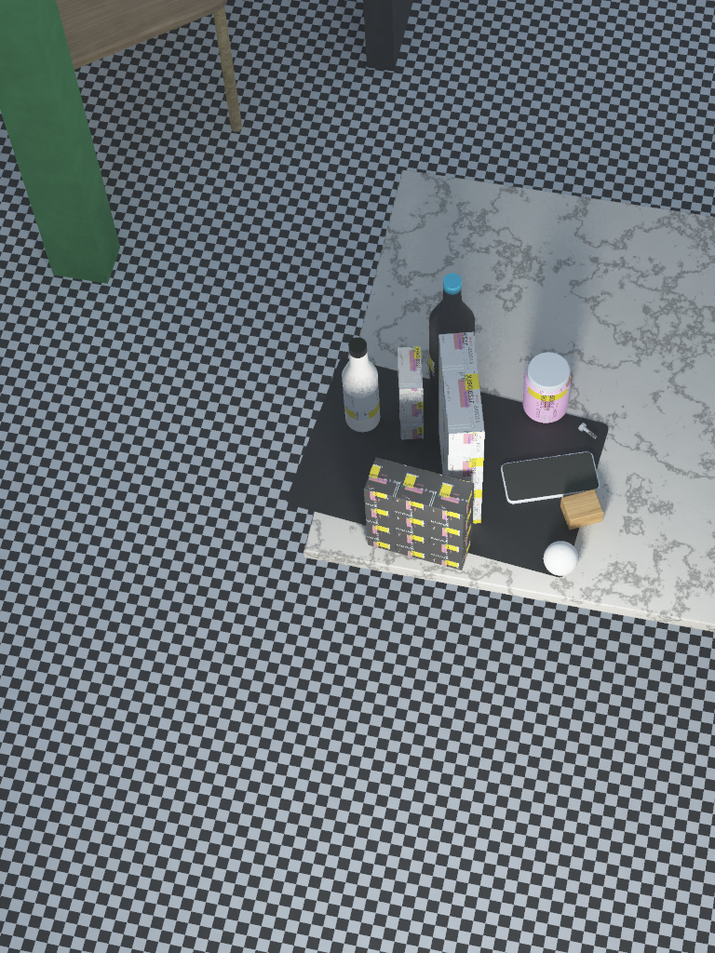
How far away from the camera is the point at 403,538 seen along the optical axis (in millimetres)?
2991

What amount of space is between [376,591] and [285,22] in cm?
162.8

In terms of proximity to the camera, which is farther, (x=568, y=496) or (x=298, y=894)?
(x=298, y=894)

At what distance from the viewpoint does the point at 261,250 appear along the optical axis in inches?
172.38

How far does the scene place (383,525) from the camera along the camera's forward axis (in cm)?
297.3

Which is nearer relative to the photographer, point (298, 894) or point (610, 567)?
point (610, 567)

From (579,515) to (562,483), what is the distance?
0.267 ft

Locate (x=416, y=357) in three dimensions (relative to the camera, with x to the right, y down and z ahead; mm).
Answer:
(98, -196, 3033)

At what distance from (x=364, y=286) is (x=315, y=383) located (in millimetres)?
289

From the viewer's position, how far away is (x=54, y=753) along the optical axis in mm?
3793

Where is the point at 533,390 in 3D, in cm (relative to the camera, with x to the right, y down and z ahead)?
(29.5, -14.4, 307.4)

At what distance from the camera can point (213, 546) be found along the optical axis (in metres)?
4.006

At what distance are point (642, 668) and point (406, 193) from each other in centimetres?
113.8

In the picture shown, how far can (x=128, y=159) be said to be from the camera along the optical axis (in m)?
4.525

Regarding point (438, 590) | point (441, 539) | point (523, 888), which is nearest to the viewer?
point (441, 539)

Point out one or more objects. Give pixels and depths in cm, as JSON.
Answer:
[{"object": "ball", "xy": [560, 557], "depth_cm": 297.1}, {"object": "jar", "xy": [546, 387], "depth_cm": 305.4}]

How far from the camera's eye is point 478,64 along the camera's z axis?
462.6 centimetres

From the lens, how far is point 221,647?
3.892 m
